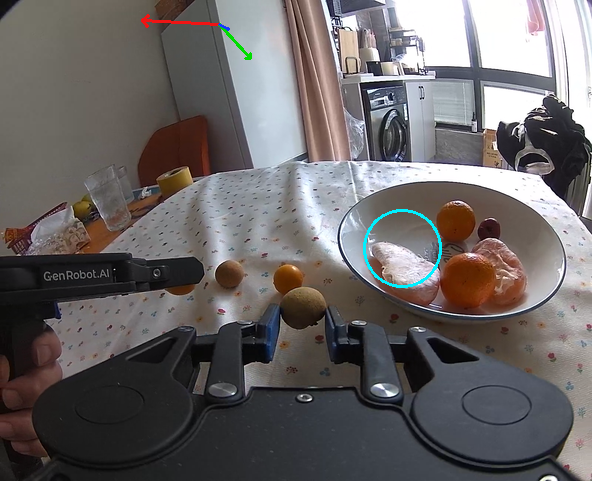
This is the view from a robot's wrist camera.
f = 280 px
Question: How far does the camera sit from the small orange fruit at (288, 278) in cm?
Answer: 22.9 cm

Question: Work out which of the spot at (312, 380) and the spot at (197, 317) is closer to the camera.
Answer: the spot at (312, 380)

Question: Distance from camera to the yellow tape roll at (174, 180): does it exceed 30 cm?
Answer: yes

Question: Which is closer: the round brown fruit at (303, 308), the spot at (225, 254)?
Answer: the round brown fruit at (303, 308)

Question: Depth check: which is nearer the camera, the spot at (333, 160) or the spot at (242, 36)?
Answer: the spot at (242, 36)

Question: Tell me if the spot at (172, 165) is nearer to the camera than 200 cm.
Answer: yes

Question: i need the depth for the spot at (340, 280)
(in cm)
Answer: 23.1 cm

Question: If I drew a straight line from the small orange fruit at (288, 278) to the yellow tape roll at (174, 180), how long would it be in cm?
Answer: 44.6 cm

